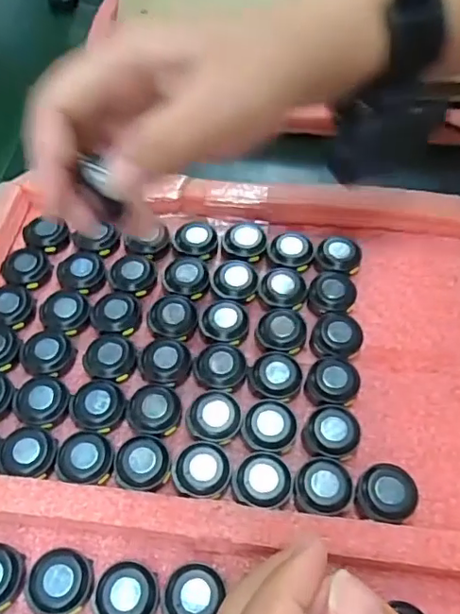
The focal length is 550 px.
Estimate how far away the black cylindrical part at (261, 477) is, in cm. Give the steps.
Edges: (231, 482), (291, 481)
Physical size ≈ 3.1 cm
Size in pixels = sqrt((291 - 231)^2 + (482 - 481)^2) = 60 px
Distance from the camera = focal length * physical size / size in pixels = 550 * 3.1 / 60 = 28.4 cm
